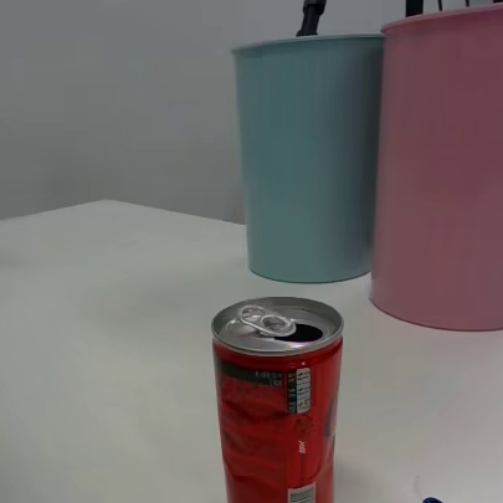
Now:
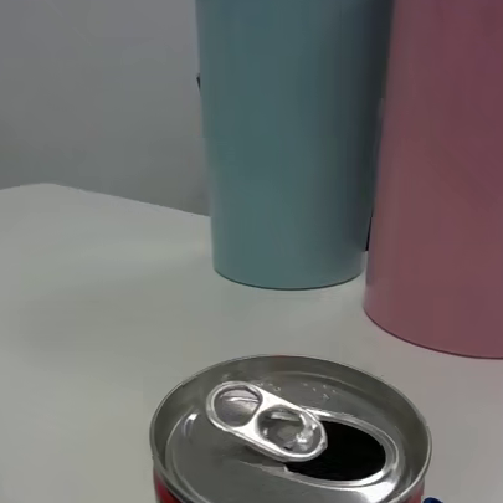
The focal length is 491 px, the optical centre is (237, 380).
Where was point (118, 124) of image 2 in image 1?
[165, 144]
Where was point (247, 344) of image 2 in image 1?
hidden
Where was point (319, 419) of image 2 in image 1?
[294, 322]
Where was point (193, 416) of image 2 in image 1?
[232, 321]
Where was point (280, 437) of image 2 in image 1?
[273, 328]
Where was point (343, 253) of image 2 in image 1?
[354, 253]
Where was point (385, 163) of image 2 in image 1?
[380, 181]
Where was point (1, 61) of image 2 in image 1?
[64, 93]
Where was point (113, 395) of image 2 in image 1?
[173, 356]
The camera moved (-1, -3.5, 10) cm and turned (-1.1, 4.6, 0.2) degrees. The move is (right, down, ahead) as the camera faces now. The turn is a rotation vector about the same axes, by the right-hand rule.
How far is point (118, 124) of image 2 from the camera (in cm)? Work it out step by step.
Same point in image 1: (165, 144)
Lens distortion: small
With the camera's turn undone = (165, 144) rotated by (1.1, -4.6, -0.2) degrees = (122, 129)
Shift in y = 129 - 124 = 5 px, too small to triangulate
Depth ≈ 153.1 cm
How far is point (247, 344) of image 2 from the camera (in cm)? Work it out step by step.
Same point in image 1: hidden, so can't triangulate
Depth ≈ 34.2 cm
